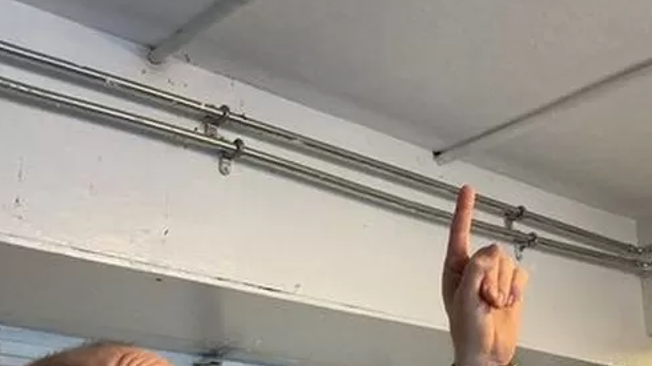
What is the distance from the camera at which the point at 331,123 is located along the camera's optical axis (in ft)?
5.35

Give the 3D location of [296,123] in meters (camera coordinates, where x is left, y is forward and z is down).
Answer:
(0.04, 1.58, -0.09)

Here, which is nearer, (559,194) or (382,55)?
(382,55)

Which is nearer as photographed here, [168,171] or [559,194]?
[168,171]

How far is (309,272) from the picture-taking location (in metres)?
1.51

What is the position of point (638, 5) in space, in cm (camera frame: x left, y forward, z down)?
(-40, 134, -23)

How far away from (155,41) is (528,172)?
750mm

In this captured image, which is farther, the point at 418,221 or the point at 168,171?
the point at 418,221

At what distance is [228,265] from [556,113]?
1.86 ft

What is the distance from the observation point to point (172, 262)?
4.49 feet

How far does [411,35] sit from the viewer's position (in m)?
1.42

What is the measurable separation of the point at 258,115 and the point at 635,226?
93 cm

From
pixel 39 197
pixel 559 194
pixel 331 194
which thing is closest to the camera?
pixel 39 197

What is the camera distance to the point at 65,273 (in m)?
1.35

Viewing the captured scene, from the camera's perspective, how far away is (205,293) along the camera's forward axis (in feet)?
4.71

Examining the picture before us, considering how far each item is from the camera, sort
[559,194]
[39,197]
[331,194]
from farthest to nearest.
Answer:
[559,194] → [331,194] → [39,197]

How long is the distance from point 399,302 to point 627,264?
0.62 metres

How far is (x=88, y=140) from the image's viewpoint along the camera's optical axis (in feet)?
4.45

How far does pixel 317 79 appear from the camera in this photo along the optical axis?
153cm

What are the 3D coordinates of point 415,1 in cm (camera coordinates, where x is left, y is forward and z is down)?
(-12, 134, -23)

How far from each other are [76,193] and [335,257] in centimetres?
41

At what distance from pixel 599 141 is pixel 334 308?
56 centimetres

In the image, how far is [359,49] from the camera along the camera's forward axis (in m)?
1.45
